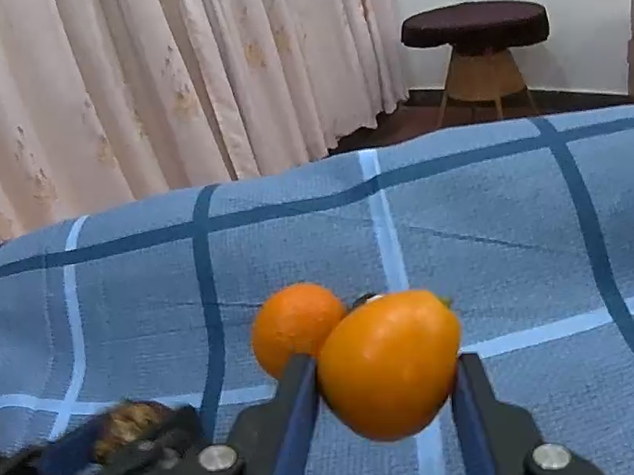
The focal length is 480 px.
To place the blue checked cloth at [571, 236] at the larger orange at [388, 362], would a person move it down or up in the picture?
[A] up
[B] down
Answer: B
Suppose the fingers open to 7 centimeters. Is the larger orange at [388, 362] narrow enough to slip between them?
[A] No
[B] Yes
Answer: B
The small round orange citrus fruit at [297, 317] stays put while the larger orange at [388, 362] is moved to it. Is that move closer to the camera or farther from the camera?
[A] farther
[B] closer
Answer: A
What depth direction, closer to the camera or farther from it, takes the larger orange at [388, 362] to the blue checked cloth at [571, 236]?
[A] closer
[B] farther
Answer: B
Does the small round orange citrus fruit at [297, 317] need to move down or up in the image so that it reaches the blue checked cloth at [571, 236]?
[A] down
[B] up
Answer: B
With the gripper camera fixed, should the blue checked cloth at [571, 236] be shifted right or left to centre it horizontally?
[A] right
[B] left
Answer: B
